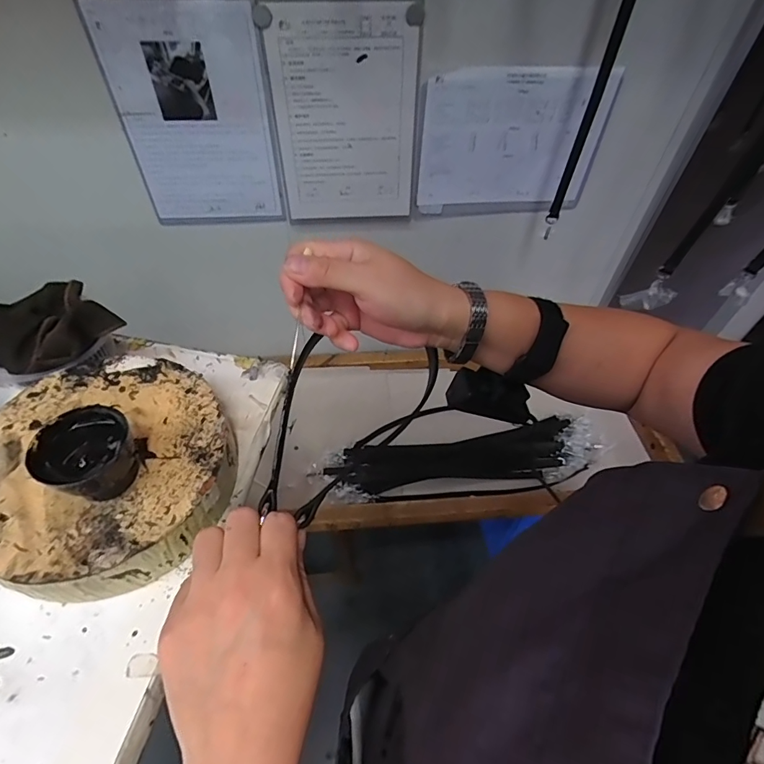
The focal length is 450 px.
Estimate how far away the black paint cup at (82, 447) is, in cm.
33.2
